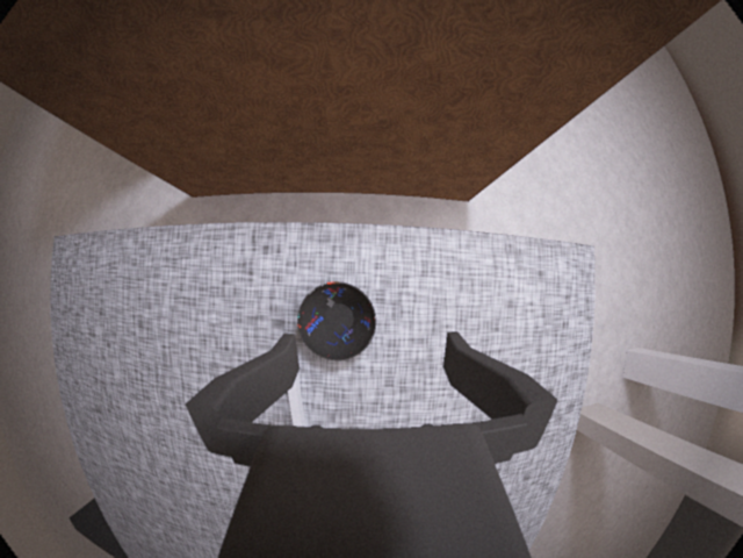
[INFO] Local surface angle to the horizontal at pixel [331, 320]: 1 deg
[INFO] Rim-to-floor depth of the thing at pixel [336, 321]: 1.5 inches
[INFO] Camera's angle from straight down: 3 deg
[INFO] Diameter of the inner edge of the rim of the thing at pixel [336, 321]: 3.6 inches
